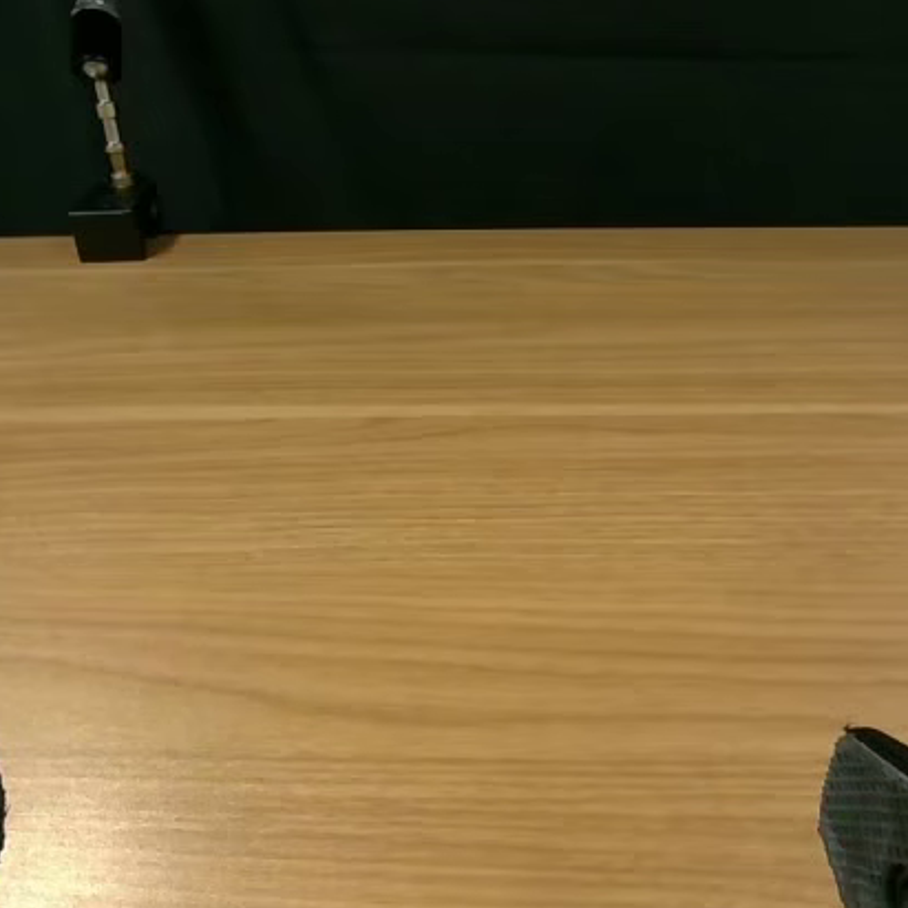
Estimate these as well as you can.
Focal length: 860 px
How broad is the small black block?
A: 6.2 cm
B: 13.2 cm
A
